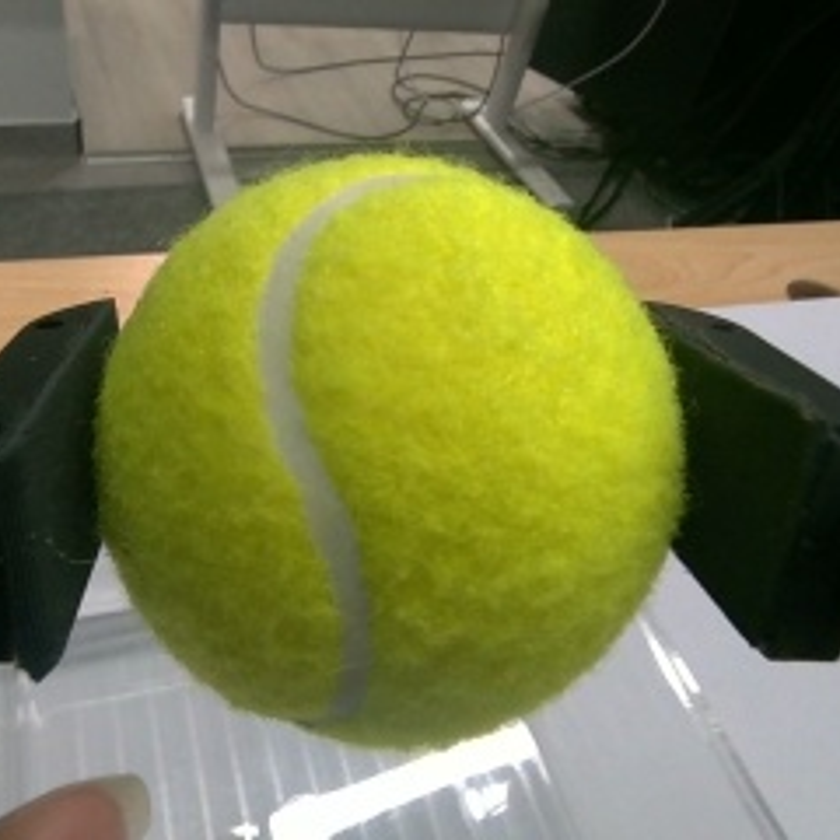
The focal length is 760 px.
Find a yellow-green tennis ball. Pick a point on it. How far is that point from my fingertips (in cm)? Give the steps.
Where the fingertips would meet: pixel (359, 387), depth ≈ 10.8 cm
Yellow-green tennis ball: pixel (390, 418), depth ≈ 7.1 cm
Forward = object depth - fingertip depth = 7.1 - 10.8 = -3.7 cm
Right of the fingertips ≈ 0.1 cm
Down from the fingertips ≈ 0.4 cm
Straight-line distance = √(forward² + right² + down²) = √((-3.7)² + 0.1² + 0.4²) = 3.7 cm
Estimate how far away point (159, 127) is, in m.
1.89
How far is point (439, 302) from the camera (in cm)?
7.4
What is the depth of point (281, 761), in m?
0.22
